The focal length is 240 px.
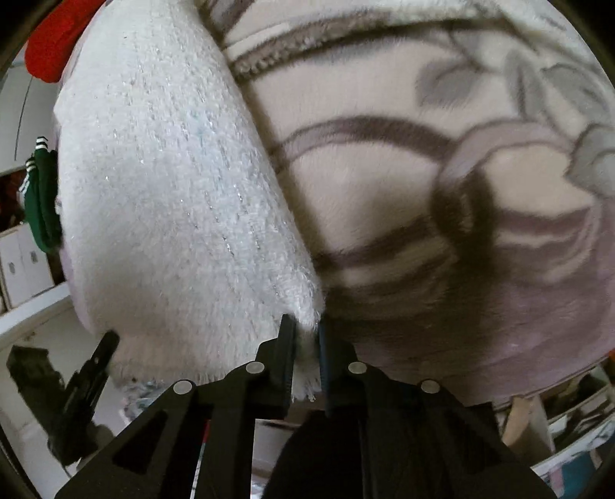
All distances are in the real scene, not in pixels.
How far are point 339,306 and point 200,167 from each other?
0.373ft

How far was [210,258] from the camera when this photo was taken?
136mm

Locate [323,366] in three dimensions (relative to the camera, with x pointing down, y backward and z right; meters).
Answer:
(0.039, -0.080, 0.006)

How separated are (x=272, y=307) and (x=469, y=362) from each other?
0.13 metres

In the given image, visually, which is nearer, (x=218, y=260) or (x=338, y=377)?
(x=338, y=377)

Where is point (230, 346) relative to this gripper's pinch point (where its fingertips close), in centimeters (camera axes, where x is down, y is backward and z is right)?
(2.4, -2.0, -5.5)

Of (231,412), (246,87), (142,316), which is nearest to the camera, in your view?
(231,412)

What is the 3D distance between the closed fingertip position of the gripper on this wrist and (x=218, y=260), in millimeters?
66

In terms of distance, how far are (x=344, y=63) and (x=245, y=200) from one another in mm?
89

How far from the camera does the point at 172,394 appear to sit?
0.194 feet

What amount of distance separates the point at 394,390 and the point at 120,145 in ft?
0.78

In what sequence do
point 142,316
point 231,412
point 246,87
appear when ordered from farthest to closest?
point 142,316 → point 246,87 → point 231,412

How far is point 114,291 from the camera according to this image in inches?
6.75

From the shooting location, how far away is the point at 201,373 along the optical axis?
16.3 cm

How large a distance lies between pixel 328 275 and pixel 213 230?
0.07 m

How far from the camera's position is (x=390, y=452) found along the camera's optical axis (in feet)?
0.13

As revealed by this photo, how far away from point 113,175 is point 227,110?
12.8cm

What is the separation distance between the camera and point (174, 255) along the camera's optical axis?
0.473 feet

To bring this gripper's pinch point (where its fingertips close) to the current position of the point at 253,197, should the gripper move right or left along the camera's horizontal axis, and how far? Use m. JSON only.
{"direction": "left", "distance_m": 0.029}

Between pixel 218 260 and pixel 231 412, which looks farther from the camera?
pixel 218 260

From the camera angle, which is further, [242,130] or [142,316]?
[142,316]

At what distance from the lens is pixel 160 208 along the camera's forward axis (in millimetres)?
137

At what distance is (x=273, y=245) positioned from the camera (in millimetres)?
119

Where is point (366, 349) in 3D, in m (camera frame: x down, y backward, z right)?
(0.054, -0.132, 0.035)

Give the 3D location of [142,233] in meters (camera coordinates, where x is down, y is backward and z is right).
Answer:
(-0.020, -0.147, -0.127)

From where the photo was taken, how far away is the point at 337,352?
0.09 metres

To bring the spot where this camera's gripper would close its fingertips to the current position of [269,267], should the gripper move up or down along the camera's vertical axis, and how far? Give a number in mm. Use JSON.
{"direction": "up", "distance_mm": 32}
